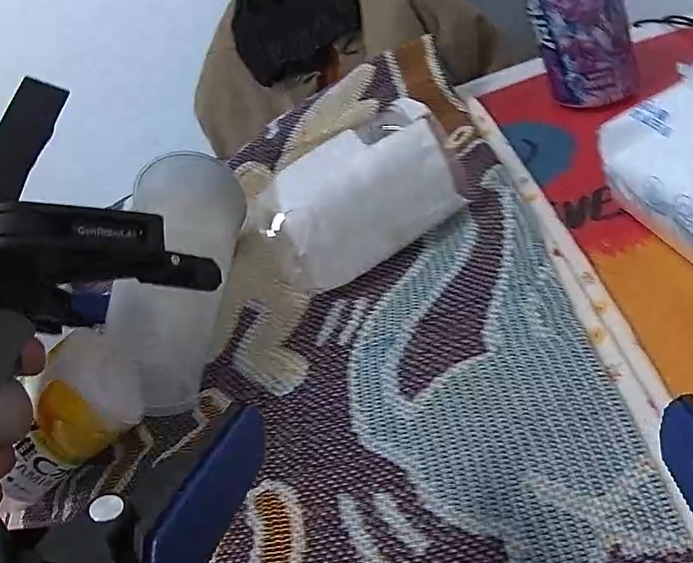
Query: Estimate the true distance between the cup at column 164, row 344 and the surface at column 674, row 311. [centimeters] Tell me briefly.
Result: 24.1 cm
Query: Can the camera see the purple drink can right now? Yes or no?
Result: yes
